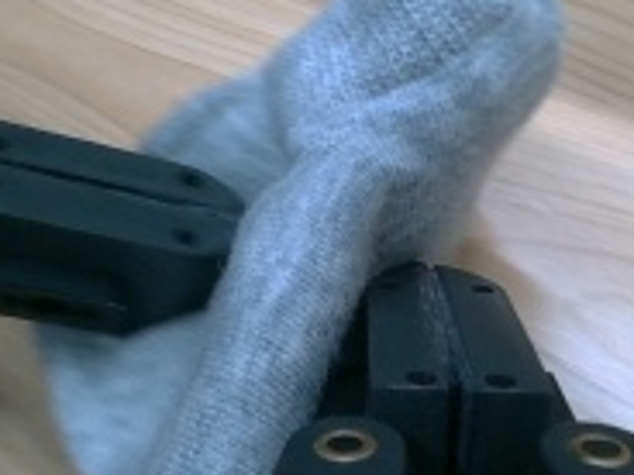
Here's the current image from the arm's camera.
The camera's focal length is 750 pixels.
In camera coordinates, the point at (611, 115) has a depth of 14.4 centimetres.
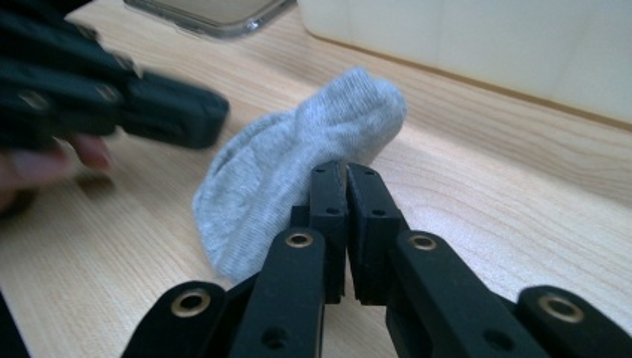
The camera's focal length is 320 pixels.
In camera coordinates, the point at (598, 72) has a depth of 12.8 centimetres.
